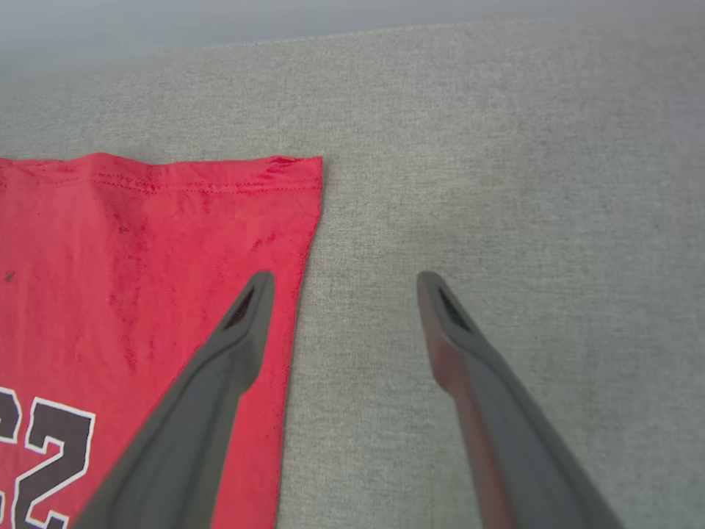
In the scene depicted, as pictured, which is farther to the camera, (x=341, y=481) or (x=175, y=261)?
(x=175, y=261)

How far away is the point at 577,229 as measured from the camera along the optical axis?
17.4 centimetres

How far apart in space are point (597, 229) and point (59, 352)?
0.292 metres

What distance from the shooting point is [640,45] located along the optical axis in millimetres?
199

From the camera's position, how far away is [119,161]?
0.701ft

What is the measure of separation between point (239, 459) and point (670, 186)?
24.8cm

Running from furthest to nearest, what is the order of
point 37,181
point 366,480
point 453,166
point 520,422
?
point 37,181 → point 453,166 → point 366,480 → point 520,422

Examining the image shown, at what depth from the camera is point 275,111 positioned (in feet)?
0.699

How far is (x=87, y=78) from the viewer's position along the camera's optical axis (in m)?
0.247

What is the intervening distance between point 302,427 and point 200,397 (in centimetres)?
11.4

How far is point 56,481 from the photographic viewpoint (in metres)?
0.179

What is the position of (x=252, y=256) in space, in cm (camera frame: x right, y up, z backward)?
(-5.4, 0.4, -19.0)

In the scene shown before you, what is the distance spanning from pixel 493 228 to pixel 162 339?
7.08 inches

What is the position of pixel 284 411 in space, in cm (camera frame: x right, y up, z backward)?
(-3.3, -7.1, -17.2)

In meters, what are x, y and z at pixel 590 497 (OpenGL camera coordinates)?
(0.036, -0.035, -0.054)

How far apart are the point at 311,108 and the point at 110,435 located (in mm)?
211

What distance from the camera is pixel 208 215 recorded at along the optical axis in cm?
19.9

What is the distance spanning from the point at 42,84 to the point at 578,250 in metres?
0.378

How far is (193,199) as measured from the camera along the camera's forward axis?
0.664ft

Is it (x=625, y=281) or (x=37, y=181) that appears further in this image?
(x=37, y=181)

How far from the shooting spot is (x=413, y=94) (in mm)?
204

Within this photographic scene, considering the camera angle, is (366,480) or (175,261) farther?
(175,261)

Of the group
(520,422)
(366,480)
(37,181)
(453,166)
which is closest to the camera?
(520,422)
